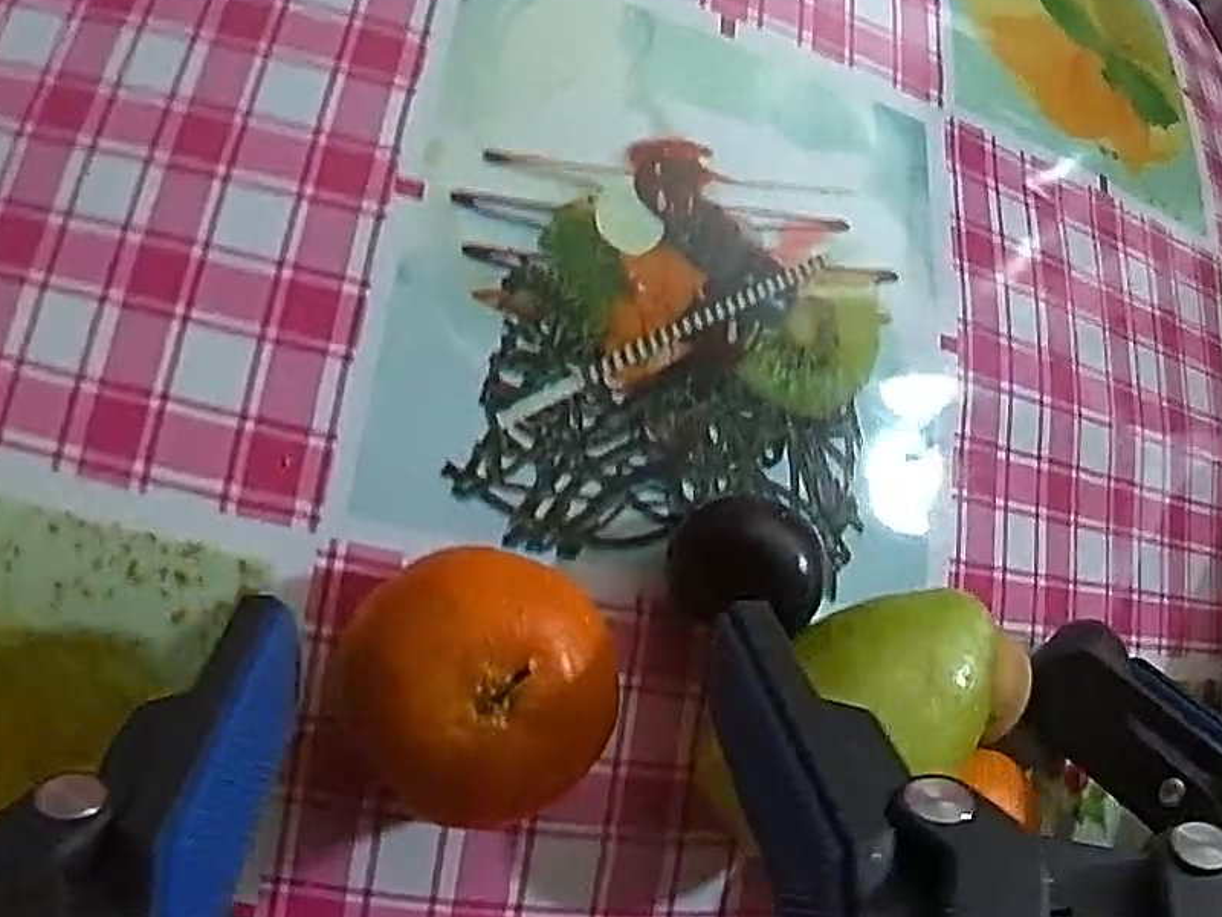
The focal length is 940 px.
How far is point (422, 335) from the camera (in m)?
0.159
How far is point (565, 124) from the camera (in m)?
0.177
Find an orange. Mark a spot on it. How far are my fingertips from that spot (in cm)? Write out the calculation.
Where the fingertips would meet: pixel (493, 613), depth ≈ 13.1 cm
Orange: pixel (474, 668), depth ≈ 11.5 cm
Ahead = object depth − fingertip depth = 11.5 − 13.1 = -1.6 cm
Right of the fingertips ≈ -0.2 cm
Down from the fingertips ≈ 0.3 cm
Straight-line distance = √(ahead² + right² + down²) = √((-1.6)² + (-0.2)² + 0.3²) = 1.6 cm
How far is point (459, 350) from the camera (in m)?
0.160
